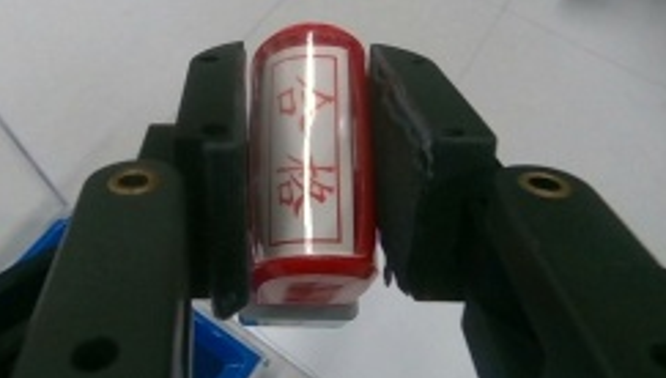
**Question:** the depth at the point at <163, 209>? Reply in plain English.
**Answer:** The point at <163, 209> is at a depth of 7.3 centimeters.

**Question:** How far away from the viewer does the red stamp sit? Reply in plain English.
**Answer:** In this image, the depth of the red stamp is roughly 10.2 centimeters.

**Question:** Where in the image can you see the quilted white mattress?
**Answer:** I don't see any quilted white mattress in this image.

